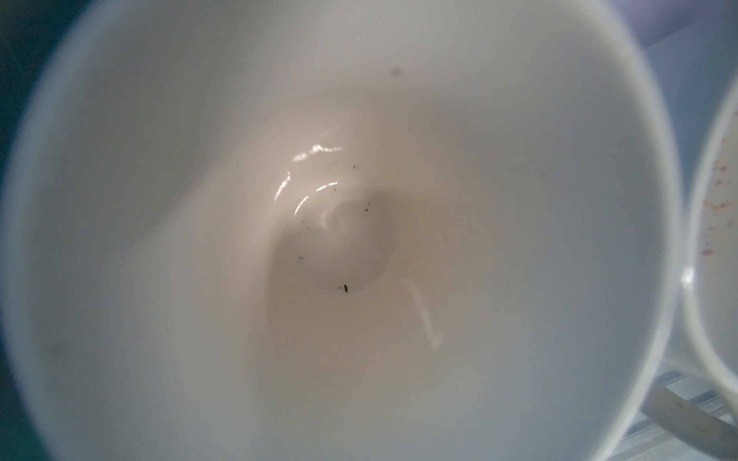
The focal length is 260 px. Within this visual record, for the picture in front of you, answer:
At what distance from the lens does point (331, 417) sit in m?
0.080

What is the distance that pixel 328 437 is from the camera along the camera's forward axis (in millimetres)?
71

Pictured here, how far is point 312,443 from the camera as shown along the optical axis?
76mm

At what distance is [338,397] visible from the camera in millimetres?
86

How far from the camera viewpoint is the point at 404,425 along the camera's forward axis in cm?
7.5
